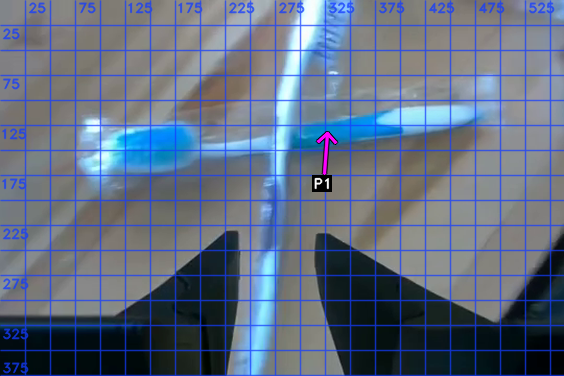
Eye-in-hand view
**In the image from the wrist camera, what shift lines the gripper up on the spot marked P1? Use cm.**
Move 2.5 cm right and 2.9 cm up to align with the spot marked P1.

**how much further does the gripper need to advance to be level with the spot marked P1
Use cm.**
Around 4.9 cm to go.

